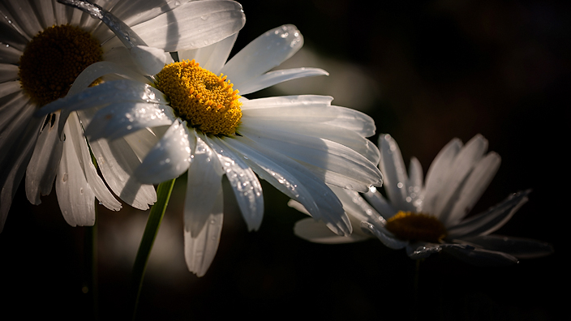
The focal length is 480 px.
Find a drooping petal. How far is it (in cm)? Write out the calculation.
Position in the image: (318, 155)
Opposite edges: (240, 127), (381, 179)
Size in pixels = √((381 - 240)² + (179 - 127)²) = 150 px
Real size ≈ 3.2 cm
Distance = focal length × real size / size in pixels = 480 × 3.2 / 150 = 10.2 cm
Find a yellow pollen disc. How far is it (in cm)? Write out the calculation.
Position in the image: (201, 97)
Opposite edges: (162, 68), (237, 125)
Size in pixels = √((237 - 162)² + (125 - 68)²) = 94 px
Real size ≈ 2.0 cm
Distance = focal length × real size / size in pixels = 480 × 2.0 / 94 = 10.2 cm
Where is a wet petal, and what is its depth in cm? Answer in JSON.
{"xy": [4, 169], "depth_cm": 10.0}
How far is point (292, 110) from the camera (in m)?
0.11
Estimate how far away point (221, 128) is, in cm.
10.5
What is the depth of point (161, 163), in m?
0.08
